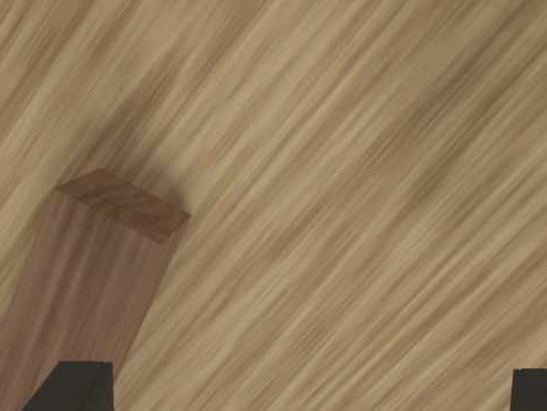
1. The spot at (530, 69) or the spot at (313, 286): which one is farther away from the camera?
spot at (313, 286)
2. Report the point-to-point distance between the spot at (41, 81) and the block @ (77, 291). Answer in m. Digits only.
0.06
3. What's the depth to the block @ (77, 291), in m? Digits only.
0.14
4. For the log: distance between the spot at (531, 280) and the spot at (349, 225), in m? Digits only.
0.05
